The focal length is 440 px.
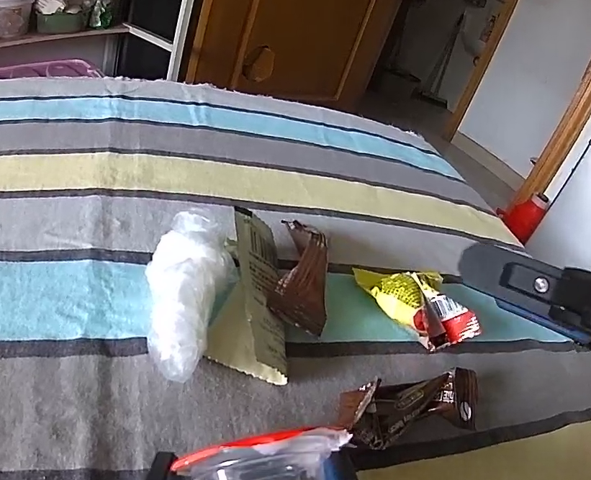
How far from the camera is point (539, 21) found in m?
2.002

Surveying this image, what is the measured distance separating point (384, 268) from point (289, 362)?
3.80 inches

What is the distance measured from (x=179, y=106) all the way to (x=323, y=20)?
3.907 feet

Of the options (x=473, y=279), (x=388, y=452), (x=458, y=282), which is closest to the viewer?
(x=388, y=452)

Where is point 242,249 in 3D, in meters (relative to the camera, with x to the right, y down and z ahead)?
(-0.021, 0.004, 0.176)

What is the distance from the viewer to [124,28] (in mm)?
1084

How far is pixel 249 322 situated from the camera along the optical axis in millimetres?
150

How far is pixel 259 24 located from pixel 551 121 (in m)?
1.741

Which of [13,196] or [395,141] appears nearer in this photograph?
[13,196]

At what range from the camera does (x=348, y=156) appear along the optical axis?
0.357 meters

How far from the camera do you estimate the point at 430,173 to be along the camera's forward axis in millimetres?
399

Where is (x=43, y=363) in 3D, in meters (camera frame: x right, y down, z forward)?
(-0.086, 0.039, 0.129)

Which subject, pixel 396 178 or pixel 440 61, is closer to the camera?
pixel 396 178

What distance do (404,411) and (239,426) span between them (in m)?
0.060

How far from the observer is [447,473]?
146 millimetres

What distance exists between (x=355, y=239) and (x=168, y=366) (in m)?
0.152

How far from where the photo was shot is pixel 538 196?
119.7 centimetres

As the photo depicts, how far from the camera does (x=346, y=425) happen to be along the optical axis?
0.138 metres

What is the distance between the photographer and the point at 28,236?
0.579ft

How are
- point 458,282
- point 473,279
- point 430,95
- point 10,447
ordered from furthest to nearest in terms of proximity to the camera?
point 430,95 → point 458,282 → point 473,279 → point 10,447

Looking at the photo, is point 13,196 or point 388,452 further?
point 13,196

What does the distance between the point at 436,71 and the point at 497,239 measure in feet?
11.865

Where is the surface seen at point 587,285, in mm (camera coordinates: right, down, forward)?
(97, 8, 124)
